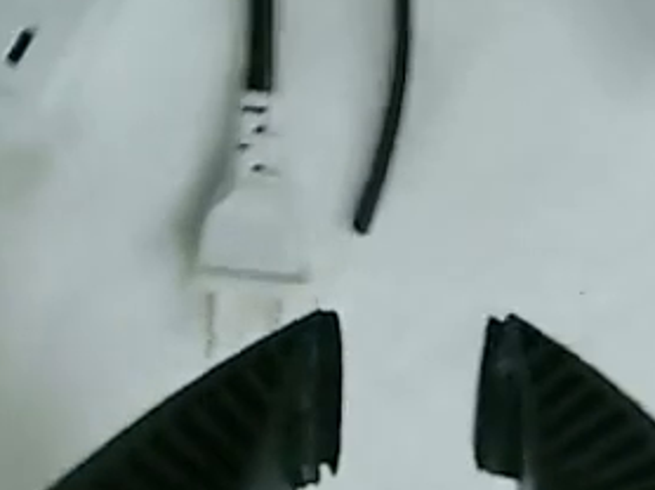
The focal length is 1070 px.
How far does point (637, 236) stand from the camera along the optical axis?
0.702ft

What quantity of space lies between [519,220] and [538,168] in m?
0.011

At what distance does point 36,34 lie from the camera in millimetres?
177

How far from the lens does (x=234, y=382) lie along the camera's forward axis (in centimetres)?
12.0

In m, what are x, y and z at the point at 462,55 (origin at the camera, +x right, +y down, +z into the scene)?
(0.026, -0.036, 0.202)

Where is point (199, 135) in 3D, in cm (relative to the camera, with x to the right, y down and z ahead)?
(-2.4, -2.1, 20.3)

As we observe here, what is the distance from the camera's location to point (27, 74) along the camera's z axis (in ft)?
0.586

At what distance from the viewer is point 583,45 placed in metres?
0.203

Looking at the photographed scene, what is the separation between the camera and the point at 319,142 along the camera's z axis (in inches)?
8.07

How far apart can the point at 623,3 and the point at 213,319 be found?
3.96 inches

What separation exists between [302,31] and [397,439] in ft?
0.280

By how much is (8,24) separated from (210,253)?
5.8 cm

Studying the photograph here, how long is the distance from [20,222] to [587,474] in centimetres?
13.4

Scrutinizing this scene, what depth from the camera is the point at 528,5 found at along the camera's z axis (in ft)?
0.659

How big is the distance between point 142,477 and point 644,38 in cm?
14.1

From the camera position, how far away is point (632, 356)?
22.1cm

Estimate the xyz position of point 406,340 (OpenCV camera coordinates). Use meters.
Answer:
(0.016, 0.019, 0.216)

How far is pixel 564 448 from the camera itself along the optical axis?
0.345ft
